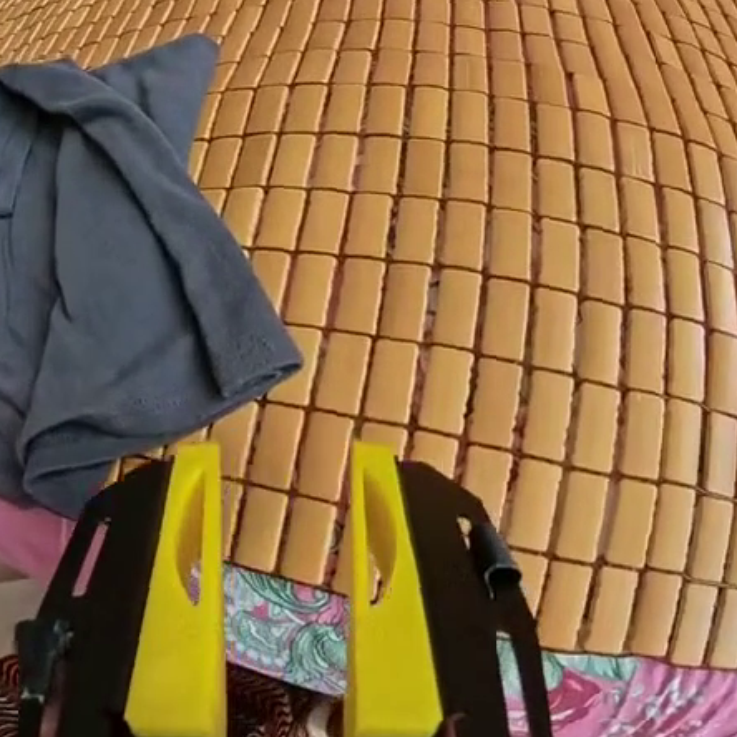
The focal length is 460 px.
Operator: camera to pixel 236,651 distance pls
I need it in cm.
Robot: I'd say 20.0 cm.
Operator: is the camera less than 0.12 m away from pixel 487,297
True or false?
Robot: False.
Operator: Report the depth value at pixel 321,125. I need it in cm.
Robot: Estimated at 25.8 cm.
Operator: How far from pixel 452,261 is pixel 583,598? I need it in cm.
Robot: Around 16.7 cm, point to point.
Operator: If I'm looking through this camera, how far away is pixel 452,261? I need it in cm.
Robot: Somewhere near 22.7 cm.
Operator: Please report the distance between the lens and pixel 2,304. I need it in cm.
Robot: Somewhere near 24.5 cm.
